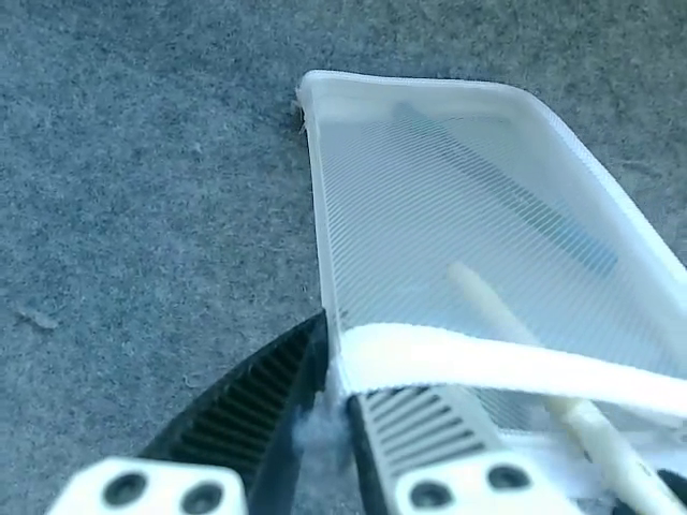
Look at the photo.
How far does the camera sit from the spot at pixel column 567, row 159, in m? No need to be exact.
about 0.24 m

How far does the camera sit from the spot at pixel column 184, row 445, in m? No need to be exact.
about 0.09 m

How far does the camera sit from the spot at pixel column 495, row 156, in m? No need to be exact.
about 0.24 m

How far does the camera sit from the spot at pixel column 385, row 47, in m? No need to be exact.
about 0.27 m

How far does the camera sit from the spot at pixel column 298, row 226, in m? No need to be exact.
about 0.27 m

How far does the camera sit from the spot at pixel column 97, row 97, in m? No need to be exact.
about 0.28 m

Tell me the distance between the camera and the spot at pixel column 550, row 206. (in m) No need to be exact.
about 0.23 m

